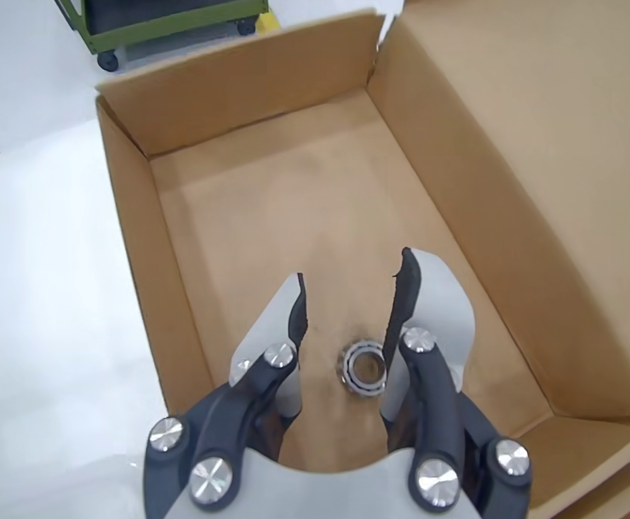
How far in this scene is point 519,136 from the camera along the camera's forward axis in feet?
0.543

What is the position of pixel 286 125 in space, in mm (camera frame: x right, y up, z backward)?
(-24, 112, -256)

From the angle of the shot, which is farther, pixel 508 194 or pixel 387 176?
pixel 387 176

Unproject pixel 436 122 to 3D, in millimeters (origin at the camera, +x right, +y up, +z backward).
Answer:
(83, 96, -203)

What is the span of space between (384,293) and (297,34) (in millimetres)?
188

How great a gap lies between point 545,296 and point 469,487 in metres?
0.138

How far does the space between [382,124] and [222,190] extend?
14.2cm

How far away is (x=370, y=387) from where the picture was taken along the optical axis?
0.570ft

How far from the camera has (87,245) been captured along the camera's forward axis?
235mm

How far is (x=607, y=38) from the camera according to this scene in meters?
0.165

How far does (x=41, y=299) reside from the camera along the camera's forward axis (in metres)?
0.223

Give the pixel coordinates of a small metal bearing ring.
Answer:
[366,367]

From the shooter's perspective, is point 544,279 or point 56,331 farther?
point 56,331

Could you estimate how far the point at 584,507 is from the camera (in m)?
0.108

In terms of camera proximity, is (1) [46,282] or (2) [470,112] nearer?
(2) [470,112]

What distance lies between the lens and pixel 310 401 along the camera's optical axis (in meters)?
0.184

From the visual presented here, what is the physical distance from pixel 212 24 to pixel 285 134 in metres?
1.200

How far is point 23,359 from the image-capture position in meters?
0.209
